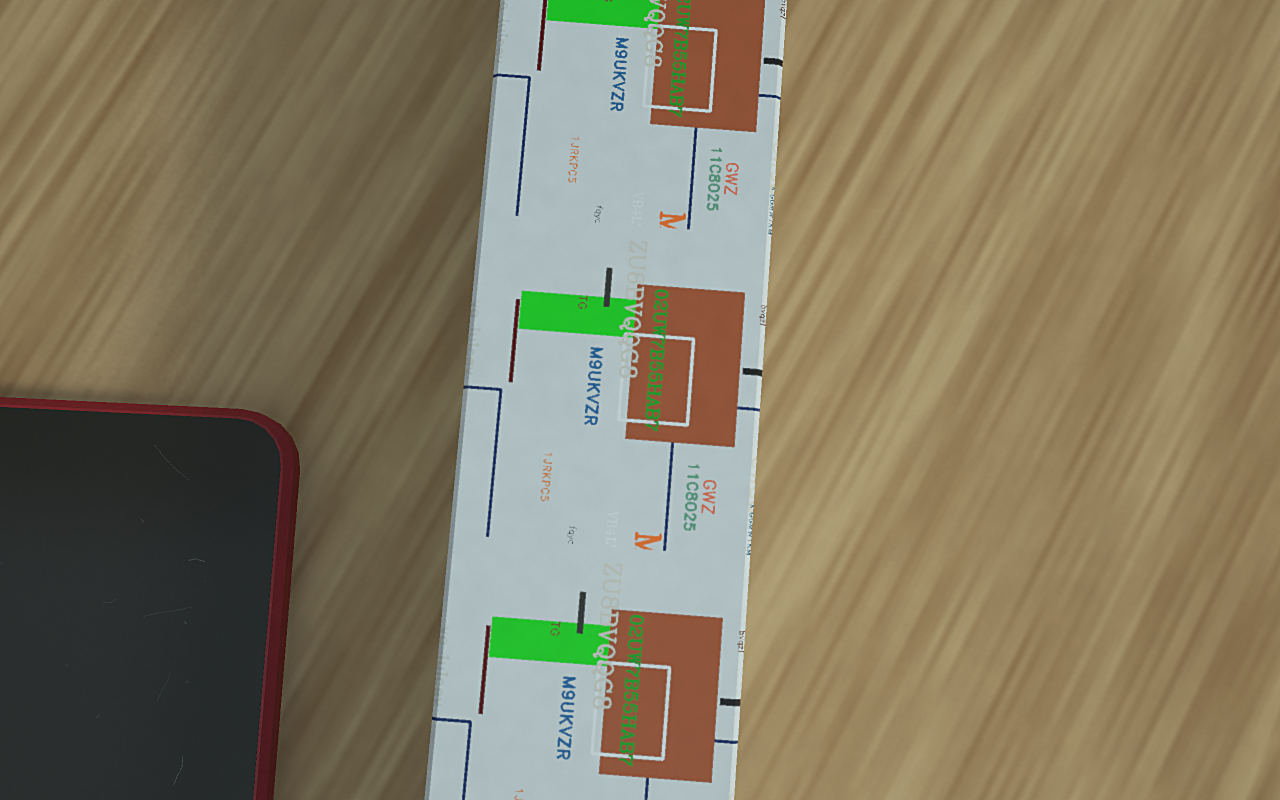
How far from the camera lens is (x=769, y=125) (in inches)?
8.61

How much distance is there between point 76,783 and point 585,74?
152mm

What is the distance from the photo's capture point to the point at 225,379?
25.6 cm

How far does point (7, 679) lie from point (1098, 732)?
0.20 meters

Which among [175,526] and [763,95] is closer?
[763,95]

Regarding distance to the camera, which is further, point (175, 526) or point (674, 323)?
point (175, 526)

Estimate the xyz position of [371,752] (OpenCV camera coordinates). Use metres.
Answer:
(-0.049, 0.065, 0.247)

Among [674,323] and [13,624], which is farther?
[13,624]

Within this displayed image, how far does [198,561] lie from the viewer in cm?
24.3

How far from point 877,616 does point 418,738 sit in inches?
3.46

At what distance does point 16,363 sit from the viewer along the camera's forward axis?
0.840 feet

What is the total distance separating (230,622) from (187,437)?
0.04 m

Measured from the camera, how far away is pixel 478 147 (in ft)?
0.86

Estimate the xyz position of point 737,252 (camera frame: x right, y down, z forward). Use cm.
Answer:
(1.6, -2.4, 21.6)

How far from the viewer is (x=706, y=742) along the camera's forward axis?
20.6 cm

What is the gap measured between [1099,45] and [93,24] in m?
0.20

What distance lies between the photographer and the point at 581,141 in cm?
21.8

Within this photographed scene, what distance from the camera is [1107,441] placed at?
10.08 inches

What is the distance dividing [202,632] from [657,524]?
9.0 cm

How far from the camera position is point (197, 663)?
24.1 centimetres

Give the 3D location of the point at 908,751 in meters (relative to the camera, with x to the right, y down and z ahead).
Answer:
(0.050, 0.065, 0.248)
